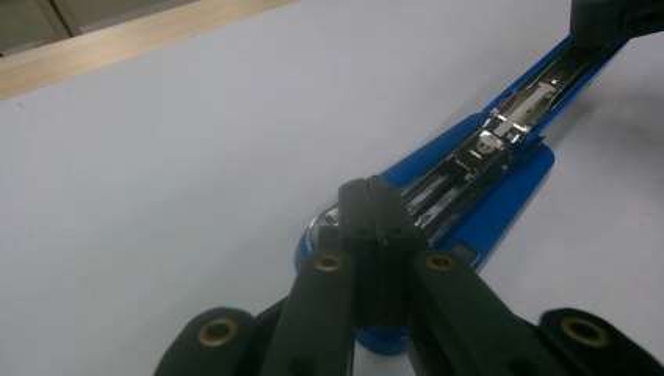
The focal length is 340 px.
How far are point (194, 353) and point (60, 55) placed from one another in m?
0.310

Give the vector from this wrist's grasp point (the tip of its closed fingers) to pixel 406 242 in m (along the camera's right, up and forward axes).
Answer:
(0.007, -0.005, -0.035)

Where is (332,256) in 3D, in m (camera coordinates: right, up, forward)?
(0.000, -0.015, 0.076)

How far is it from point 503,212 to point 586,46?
0.099 metres

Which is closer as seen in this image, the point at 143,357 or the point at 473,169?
the point at 143,357

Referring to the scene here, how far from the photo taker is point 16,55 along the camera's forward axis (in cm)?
26.0

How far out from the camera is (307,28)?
0.260m

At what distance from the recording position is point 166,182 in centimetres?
16.0

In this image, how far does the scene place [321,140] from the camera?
0.599ft

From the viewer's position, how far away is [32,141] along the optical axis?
0.173 metres

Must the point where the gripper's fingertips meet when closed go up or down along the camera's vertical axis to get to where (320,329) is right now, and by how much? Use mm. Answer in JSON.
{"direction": "down", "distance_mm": 16}

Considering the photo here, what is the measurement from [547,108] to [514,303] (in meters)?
0.090

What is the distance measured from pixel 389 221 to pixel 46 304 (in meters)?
0.128

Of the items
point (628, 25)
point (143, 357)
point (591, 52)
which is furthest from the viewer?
point (591, 52)

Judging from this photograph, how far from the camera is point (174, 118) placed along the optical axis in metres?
0.189

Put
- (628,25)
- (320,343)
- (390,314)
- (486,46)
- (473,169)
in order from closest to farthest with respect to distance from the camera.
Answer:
(320,343)
(390,314)
(473,169)
(628,25)
(486,46)

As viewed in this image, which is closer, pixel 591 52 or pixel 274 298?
pixel 274 298

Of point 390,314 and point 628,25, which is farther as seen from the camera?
point 628,25

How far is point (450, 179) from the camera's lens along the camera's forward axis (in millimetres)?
129

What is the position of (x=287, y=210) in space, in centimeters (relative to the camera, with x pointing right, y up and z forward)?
(-2.0, -1.0, 15.3)

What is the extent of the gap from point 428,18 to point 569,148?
15.9cm

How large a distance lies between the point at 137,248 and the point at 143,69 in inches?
5.30

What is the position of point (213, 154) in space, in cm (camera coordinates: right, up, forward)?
(-6.0, 1.7, 17.3)

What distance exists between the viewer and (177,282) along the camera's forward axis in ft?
0.424

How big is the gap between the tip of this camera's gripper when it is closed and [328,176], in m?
0.056

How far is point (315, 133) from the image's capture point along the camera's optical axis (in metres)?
0.185

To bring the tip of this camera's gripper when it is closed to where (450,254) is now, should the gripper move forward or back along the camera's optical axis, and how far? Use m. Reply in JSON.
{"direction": "back", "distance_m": 0.038}
